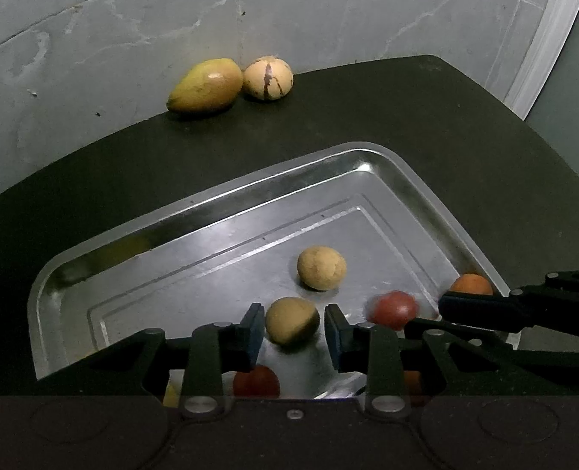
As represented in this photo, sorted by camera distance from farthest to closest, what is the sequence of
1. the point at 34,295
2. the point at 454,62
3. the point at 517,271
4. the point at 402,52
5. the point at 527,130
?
1. the point at 454,62
2. the point at 402,52
3. the point at 527,130
4. the point at 517,271
5. the point at 34,295

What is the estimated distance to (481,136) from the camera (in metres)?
0.308

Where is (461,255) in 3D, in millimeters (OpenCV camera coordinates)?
(125, 15, 212)

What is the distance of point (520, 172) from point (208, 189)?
32.1 centimetres

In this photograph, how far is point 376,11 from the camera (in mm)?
310

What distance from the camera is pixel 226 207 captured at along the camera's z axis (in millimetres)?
227

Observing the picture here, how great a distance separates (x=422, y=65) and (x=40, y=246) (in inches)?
19.07

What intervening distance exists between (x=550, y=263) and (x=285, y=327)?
0.261m

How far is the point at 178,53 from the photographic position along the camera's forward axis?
250 mm

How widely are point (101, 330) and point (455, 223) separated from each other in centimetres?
26.4

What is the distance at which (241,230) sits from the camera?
22.7 cm

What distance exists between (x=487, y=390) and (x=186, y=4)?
0.312 meters

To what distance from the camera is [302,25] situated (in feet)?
0.946

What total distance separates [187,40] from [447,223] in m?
0.270

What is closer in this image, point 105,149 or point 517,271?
point 517,271

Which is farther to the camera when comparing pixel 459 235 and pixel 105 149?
pixel 105 149

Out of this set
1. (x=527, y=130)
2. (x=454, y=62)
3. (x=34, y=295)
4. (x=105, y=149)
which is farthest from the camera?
(x=454, y=62)

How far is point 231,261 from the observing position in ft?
0.704

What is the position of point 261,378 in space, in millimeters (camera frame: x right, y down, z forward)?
(-15, 74, 155)

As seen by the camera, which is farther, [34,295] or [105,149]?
[105,149]

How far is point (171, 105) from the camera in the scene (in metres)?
0.264

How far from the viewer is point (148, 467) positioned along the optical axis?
41 mm

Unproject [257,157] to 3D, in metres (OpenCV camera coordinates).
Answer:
(-0.027, -0.064, 0.262)
